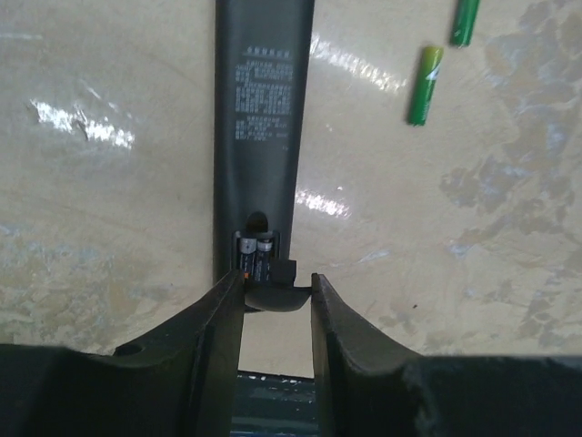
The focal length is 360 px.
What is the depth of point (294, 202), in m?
0.212
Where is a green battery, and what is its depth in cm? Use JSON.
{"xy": [429, 68], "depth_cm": 19.7}
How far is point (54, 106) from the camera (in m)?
0.170
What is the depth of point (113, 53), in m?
0.167
